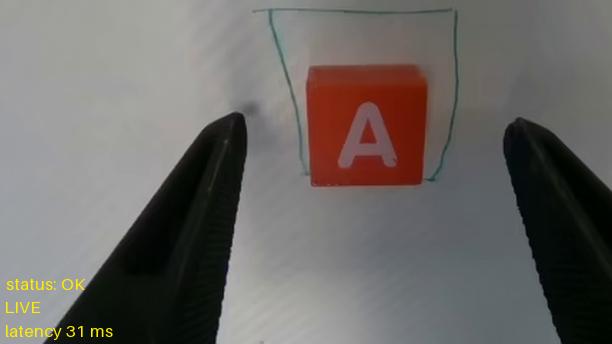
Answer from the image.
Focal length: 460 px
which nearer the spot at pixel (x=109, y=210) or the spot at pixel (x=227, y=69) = the spot at pixel (x=227, y=69)
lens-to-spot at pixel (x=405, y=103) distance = 110 mm
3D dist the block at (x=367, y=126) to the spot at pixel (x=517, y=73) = 45 mm
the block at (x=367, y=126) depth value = 113 mm
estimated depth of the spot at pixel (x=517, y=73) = 120 mm
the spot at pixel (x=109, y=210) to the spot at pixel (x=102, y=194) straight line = 6 mm
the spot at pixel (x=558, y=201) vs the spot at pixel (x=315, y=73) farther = the spot at pixel (x=315, y=73)
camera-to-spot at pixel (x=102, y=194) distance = 146 mm
